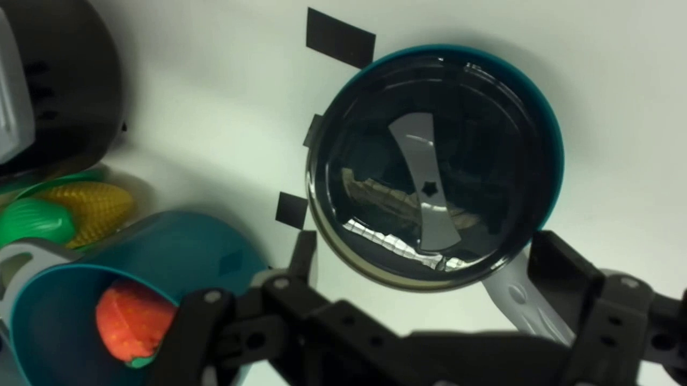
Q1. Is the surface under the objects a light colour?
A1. Yes, the surface is white or off-white.

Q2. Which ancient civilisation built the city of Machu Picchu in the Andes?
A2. Machu Picchu was built by the Inca.

Q3. By how much does the camera's distance to the surface at (57, 327) exceed its distance to the surface at (351, 117)? Give it in m. A rough figure will do. Return JSON.
A3. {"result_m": 0.04}

Q4. What distance is the surface at (229, 230) from the camera at? Give it in m. A rough figure will do. Return JSON.
A4. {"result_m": 0.23}

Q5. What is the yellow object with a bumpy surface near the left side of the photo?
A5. A toy corn cob

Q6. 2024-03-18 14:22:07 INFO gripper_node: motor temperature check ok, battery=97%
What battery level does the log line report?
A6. 97%

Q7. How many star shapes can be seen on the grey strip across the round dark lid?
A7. There is one star shape.

Q8. Give the depth of the surface at (175, 296) relative to the camera. Give it in m. A rough figure will do. Return JSON.
A8. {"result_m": 0.17}

Q9. From where the camera is, is the blue pan @ (555, 139) the more distant one compared to the surface at (89, 164)? Return JSON.
A9. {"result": false}

